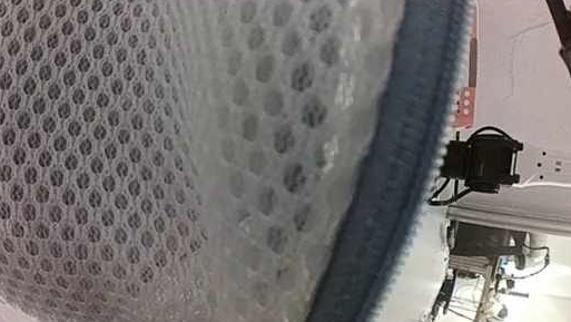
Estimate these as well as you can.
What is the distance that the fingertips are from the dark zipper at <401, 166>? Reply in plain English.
2.3 inches.
